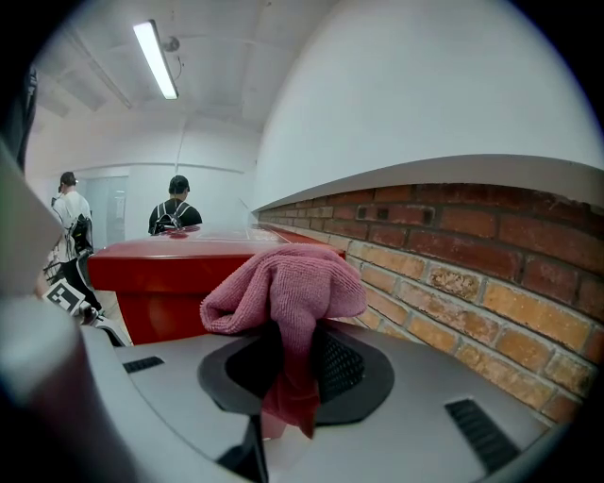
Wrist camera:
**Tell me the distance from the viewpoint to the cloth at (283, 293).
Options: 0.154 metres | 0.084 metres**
0.084 metres

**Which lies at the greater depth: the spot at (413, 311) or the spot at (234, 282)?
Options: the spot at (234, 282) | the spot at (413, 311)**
the spot at (413, 311)

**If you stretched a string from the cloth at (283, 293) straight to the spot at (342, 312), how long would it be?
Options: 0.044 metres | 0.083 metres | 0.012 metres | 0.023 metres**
0.044 metres

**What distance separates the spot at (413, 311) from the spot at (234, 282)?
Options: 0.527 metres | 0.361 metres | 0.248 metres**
0.361 metres

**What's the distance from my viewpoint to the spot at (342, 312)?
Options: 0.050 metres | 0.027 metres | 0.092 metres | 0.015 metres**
0.092 metres

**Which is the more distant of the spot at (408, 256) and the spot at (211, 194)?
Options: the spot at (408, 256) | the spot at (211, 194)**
the spot at (211, 194)

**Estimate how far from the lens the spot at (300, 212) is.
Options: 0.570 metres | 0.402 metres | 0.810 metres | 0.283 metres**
0.810 metres

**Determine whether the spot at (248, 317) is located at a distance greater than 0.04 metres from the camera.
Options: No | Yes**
Yes

